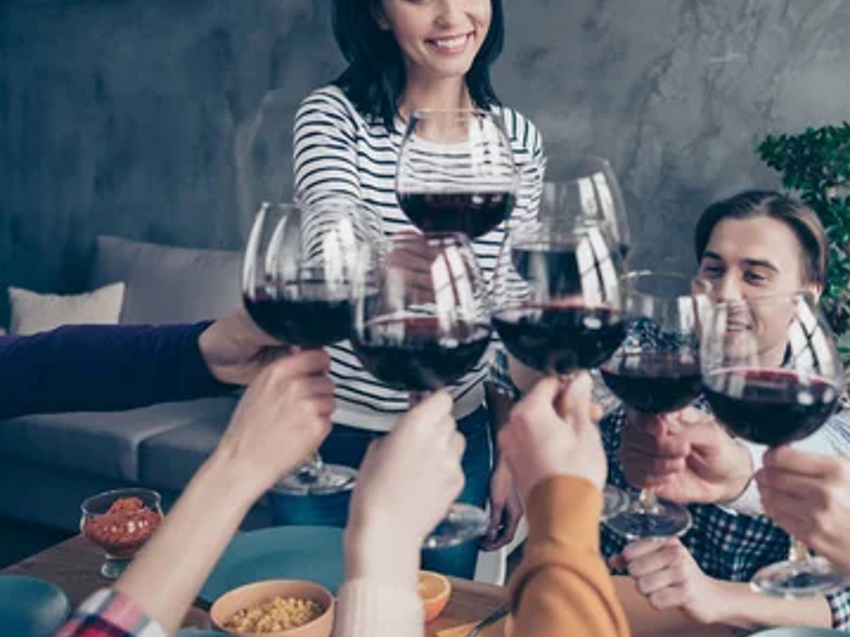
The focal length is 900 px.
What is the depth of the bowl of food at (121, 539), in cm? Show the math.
Opposite edges: (112, 489), (112, 579)
True span ≈ 13.0 cm
Apparent span = 579 - 489 = 90 px
Depth = focal length * true span / apparent span = 900 * 13.0 / 90 = 130.0 cm
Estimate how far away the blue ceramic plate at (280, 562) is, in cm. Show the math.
Opposite edges: (205, 583), (344, 571)
True span ≈ 21.0 cm
Apparent span = sqrt((344 - 205)^2 + (583 - 571)^2) = 140 px
Depth = focal length * true span / apparent span = 900 * 21.0 / 140 = 135.0 cm
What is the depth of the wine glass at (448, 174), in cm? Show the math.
Opposite edges: (471, 109), (470, 239)
True span ≈ 15.0 cm
Apparent span = sqrt((471 - 470)^2 + (239 - 109)^2) = 130 px
Depth = focal length * true span / apparent span = 900 * 15.0 / 130 = 103.8 cm
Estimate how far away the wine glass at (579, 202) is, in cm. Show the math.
Opposite edges: (550, 157), (622, 262)
True span ≈ 14.2 cm
Apparent span = sqrt((622 - 550)^2 + (262 - 157)^2) = 127 px
Depth = focal length * true span / apparent span = 900 * 14.2 / 127 = 100.6 cm
